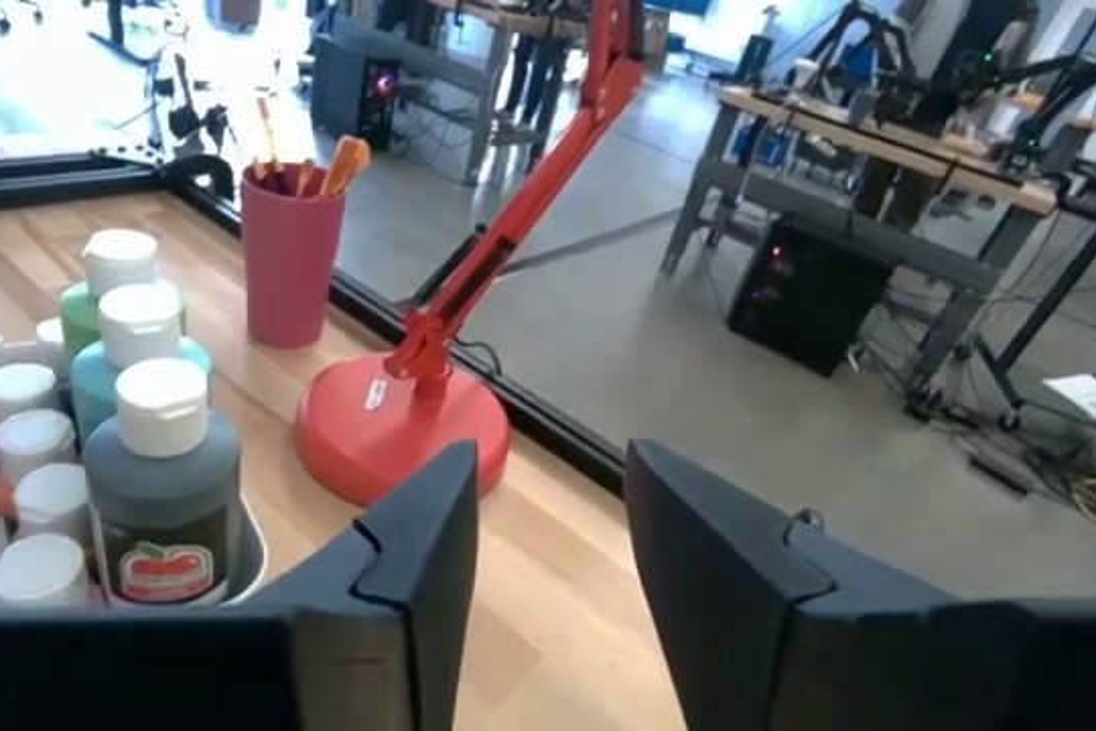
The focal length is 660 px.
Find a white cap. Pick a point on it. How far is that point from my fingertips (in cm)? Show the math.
Where the fingertips would meet: at (568, 471), depth ≈ 10.9 cm
White cap: at (163, 388), depth ≈ 21.3 cm
Forward = object depth − fingertip depth = 21.3 − 10.9 = 10.4 cm
Right of the fingertips ≈ -12.1 cm
Down from the fingertips ≈ -0.9 cm
Total distance = √(forward² + right² + down²) = √(10.4² + (-12.1)² + (-0.9)²) = 16.0 cm
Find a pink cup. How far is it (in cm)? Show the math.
Location: (289, 224)
Opposite edges: (246, 255), (332, 269)
Size in pixels = √((332 − 246)² + (269 − 255)²) = 87 px
Physical size ≈ 6.3 cm
Distance from the camera = focal length × physical size / size in pixels = 660 × 6.3 / 87 = 47.8 cm
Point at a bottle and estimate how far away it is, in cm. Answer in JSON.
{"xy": [163, 453], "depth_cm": 21.7}
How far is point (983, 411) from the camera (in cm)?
256.7
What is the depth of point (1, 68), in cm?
325.7
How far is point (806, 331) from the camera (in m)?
2.517
